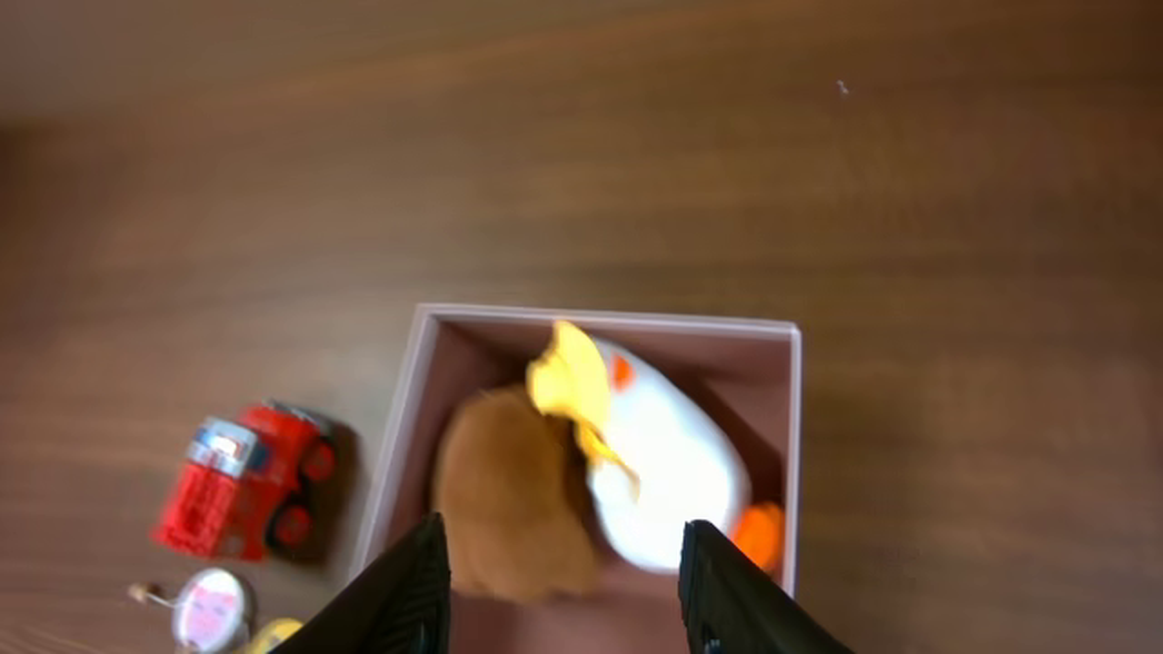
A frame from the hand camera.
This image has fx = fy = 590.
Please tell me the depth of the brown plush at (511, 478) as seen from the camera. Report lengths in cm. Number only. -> 28.3
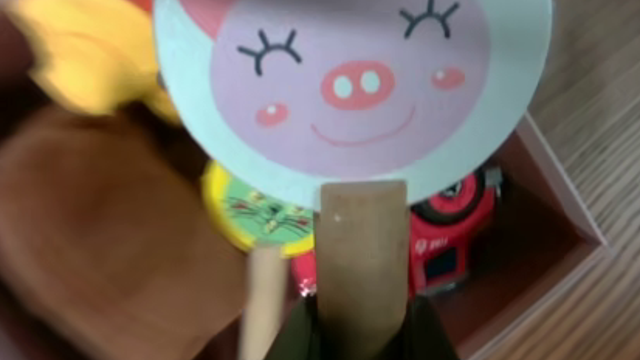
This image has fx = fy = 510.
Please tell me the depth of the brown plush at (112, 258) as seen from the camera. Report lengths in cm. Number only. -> 16.6
